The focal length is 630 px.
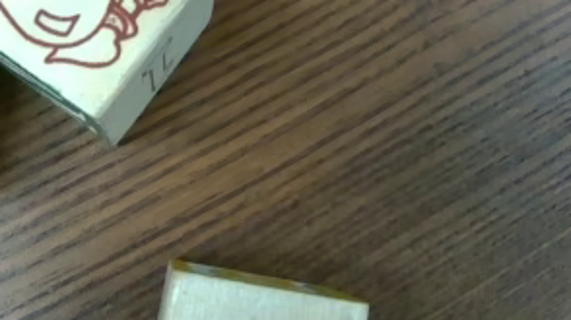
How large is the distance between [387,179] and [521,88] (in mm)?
34

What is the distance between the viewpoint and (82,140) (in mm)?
114

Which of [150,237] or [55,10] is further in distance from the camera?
[150,237]

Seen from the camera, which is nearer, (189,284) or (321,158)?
(189,284)

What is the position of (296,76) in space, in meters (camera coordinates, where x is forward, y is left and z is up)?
(0.122, -0.002, 0.016)

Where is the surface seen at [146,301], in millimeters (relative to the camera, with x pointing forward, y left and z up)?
(113, 25, -26)

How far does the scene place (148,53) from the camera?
89mm

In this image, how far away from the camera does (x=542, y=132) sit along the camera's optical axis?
13.0cm

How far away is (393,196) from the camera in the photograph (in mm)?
123

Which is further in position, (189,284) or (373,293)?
(373,293)

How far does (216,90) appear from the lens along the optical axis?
11.9 centimetres

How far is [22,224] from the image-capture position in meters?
0.11

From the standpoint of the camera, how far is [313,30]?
0.406 ft

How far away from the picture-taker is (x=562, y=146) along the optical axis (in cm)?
13.0

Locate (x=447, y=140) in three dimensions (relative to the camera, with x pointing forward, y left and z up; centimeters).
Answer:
(12.6, -3.2, 0.4)

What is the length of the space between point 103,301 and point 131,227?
0.01 meters

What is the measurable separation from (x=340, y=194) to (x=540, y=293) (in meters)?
0.04

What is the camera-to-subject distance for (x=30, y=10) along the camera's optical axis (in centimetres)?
8.6

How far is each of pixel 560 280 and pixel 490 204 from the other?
0.069 ft

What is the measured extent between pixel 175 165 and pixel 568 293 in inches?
3.21

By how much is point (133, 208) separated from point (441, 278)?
0.199ft
